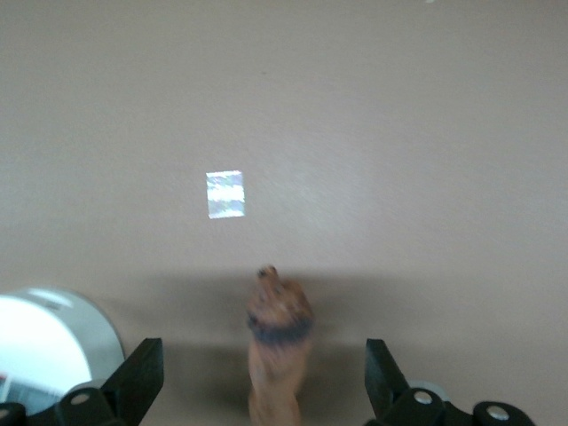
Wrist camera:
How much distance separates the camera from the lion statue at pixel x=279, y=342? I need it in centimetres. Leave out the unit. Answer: 16.3
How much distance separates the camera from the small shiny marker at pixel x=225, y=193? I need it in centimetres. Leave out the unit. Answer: 23.0
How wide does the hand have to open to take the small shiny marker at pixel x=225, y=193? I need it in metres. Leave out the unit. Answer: 0.025
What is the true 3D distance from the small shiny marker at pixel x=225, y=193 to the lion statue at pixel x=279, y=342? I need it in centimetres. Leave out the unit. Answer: 10.7
